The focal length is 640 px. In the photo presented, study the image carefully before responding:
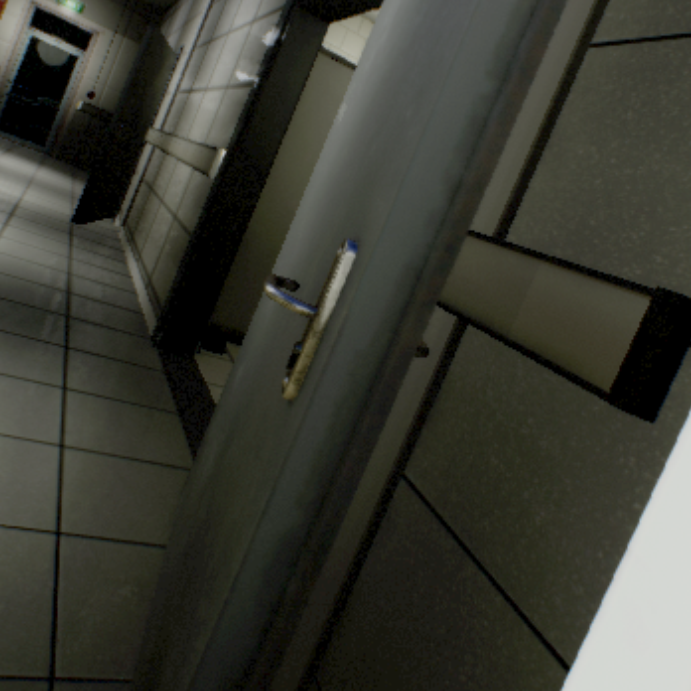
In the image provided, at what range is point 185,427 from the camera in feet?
9.18

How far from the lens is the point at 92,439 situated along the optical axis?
7.91ft

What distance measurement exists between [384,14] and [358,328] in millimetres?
1369

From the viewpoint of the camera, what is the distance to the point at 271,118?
11.2 ft

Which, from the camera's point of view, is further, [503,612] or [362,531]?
[362,531]

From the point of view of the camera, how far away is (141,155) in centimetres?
734

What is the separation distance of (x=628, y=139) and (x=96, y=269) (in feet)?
14.8

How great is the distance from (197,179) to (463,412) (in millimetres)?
3379

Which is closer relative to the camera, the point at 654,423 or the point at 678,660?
the point at 678,660

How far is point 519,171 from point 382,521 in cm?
80

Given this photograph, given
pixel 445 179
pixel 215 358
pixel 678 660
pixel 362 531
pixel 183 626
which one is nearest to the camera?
pixel 445 179

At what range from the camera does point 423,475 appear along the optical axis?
52.9 inches

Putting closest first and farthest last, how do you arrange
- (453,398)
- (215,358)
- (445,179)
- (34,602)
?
(445,179) < (453,398) < (34,602) < (215,358)

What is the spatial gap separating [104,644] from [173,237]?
3.12 metres

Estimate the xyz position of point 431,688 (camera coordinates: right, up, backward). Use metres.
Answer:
(0.15, -0.58, -1.18)

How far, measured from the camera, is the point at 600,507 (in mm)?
969

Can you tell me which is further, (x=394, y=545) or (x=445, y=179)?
(x=394, y=545)

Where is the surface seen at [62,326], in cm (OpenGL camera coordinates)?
(-148, 12, -339)

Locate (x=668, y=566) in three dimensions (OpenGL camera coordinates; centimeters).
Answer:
(41, -27, -84)

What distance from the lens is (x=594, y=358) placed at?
981 millimetres

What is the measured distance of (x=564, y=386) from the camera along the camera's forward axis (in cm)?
108

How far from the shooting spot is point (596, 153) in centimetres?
113

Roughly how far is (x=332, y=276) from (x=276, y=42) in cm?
301
